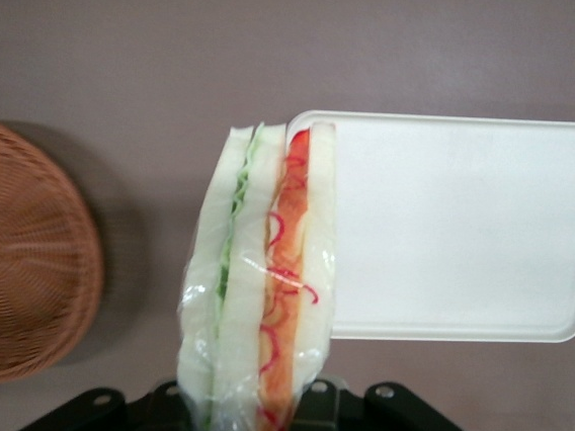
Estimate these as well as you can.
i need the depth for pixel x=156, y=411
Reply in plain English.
Seen from the camera, pixel x=156, y=411 lies at a depth of 10.4 cm.
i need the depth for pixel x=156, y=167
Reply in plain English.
Seen from the camera, pixel x=156, y=167 lies at a depth of 45.3 cm.
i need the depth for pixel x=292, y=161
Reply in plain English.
Seen from the camera, pixel x=292, y=161 lies at a depth of 15.8 cm.
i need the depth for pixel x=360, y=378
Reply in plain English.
Seen from the camera, pixel x=360, y=378 lies at a depth of 50.1 cm.
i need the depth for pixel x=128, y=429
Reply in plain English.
Seen from the camera, pixel x=128, y=429 lies at a depth of 9.2 cm.
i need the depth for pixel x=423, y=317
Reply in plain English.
Seen from the camera, pixel x=423, y=317 lies at a depth of 48.0 cm.
